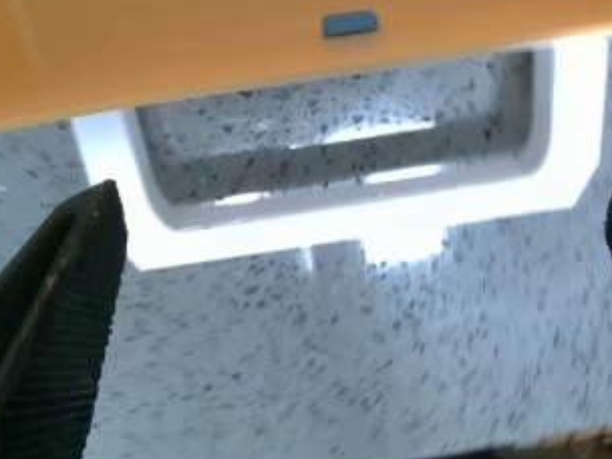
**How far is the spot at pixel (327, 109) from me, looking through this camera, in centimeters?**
Close to 21.2 centimeters.

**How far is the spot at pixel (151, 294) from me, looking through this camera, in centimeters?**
Close to 23.6 centimeters.

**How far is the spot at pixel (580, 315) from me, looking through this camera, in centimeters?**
Close to 25.1 centimeters.

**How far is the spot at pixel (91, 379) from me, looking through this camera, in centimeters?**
Close to 10.0 centimeters.

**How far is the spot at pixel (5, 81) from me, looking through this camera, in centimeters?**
Close to 17.4 centimeters.

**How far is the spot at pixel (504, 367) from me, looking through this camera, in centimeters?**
Close to 25.9 centimeters.

